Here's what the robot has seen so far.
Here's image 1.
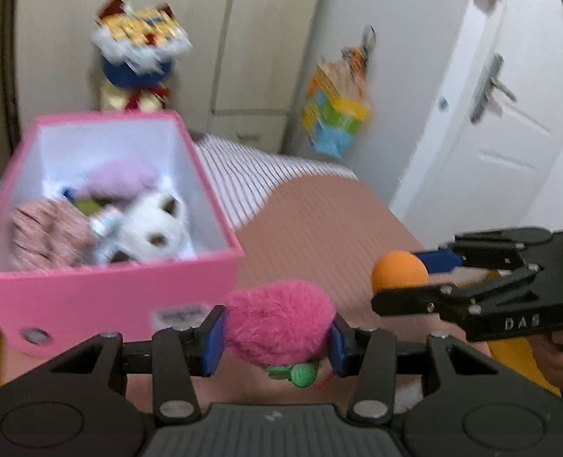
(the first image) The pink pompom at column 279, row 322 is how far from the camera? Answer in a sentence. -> The pink pompom at column 279, row 322 sits about 5.1 in away.
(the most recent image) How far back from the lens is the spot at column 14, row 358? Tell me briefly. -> 8.3 in.
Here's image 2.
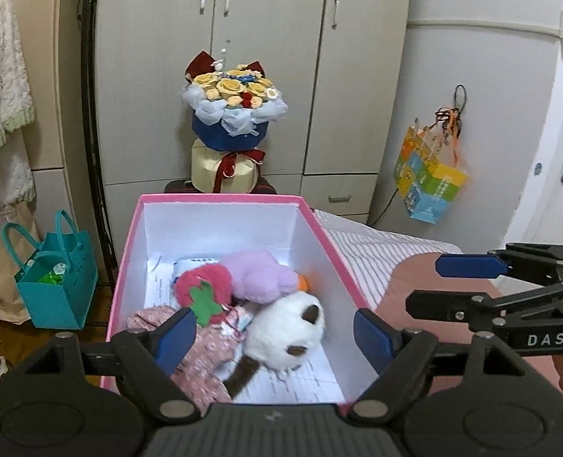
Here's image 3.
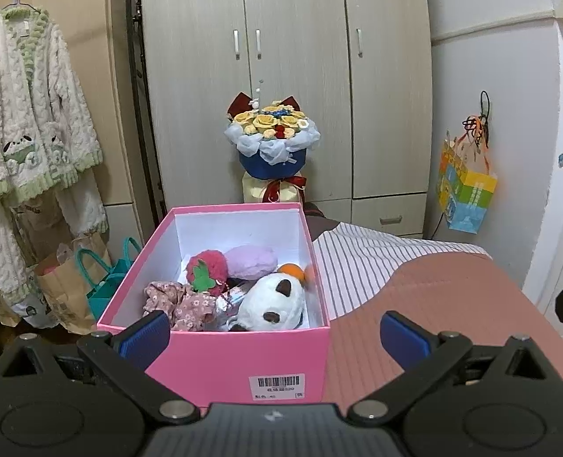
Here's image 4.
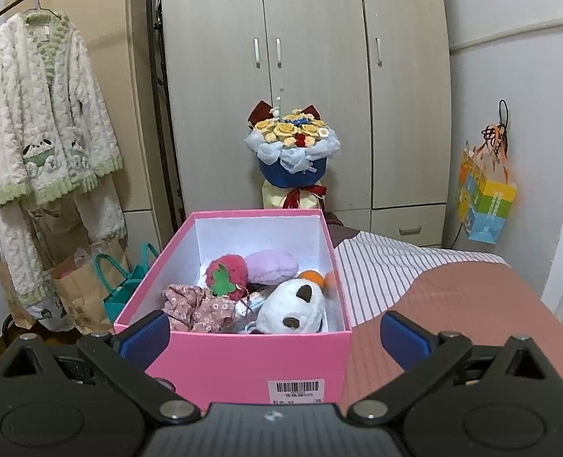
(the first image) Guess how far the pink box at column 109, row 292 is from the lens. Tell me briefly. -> Somewhere near 8.2 in.
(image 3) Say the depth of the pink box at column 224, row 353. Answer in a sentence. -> I'd estimate 10.2 in.
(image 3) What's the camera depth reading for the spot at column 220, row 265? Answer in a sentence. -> I'd say 15.7 in.
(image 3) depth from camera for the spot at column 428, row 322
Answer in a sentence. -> I'd say 15.9 in.
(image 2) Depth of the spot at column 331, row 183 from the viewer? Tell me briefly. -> Depth: 50.5 in.
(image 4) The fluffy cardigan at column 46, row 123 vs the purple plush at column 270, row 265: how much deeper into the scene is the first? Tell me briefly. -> Around 16.0 in deeper.
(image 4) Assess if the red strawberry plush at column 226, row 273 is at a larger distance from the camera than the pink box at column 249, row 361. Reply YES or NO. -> YES
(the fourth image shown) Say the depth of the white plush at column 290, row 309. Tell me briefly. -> Maybe 14.2 in.
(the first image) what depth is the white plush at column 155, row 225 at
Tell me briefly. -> Maybe 12.4 in.
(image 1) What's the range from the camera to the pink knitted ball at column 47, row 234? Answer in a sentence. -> It's about 9.7 in away.
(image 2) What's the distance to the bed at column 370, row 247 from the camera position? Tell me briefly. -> Depth: 21.7 in.
